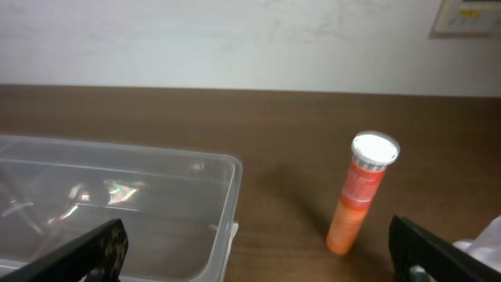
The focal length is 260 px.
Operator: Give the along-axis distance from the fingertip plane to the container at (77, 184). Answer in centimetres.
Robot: 18.4 centimetres.
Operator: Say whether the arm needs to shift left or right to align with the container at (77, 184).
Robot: Left.
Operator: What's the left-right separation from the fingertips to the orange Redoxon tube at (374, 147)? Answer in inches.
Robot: Right 4.0 inches.
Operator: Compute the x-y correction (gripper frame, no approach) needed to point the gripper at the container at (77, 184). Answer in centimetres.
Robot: Left 21.0 centimetres; down 10.6 centimetres.
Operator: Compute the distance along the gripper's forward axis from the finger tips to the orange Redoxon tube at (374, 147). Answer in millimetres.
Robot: 111 millimetres.
